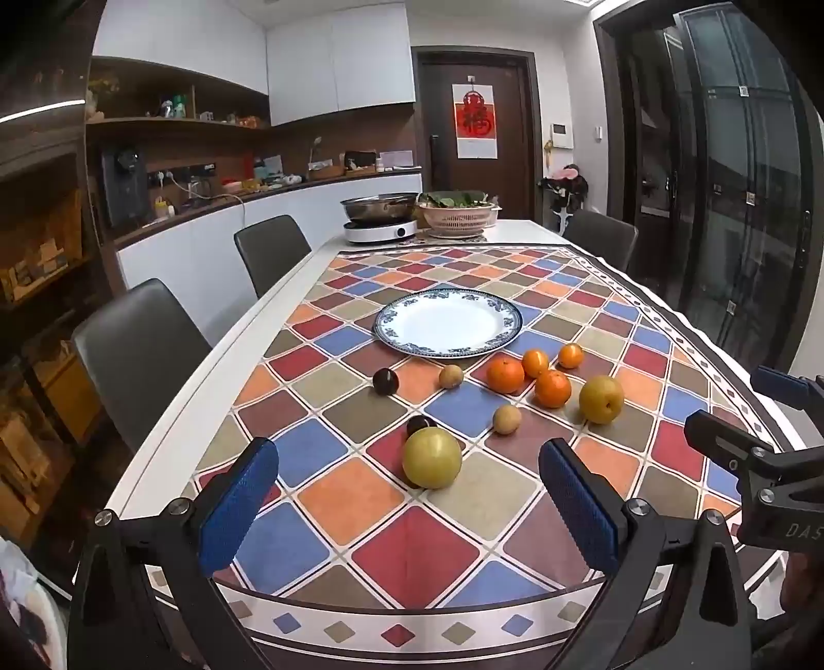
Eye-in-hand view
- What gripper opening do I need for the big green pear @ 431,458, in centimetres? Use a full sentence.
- A gripper closing on the big green pear @ 431,458 needs an opening of about 4.6 centimetres.
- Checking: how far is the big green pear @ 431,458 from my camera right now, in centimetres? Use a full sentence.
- The camera sees the big green pear @ 431,458 at a depth of 22.6 centimetres.
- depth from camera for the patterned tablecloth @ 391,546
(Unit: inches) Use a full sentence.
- From the viewpoint of this photo, the patterned tablecloth @ 391,546 is 7.8 inches away.
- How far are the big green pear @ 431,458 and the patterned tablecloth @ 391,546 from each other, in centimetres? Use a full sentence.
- Between the big green pear @ 431,458 and the patterned tablecloth @ 391,546, the distance is 7.4 centimetres.
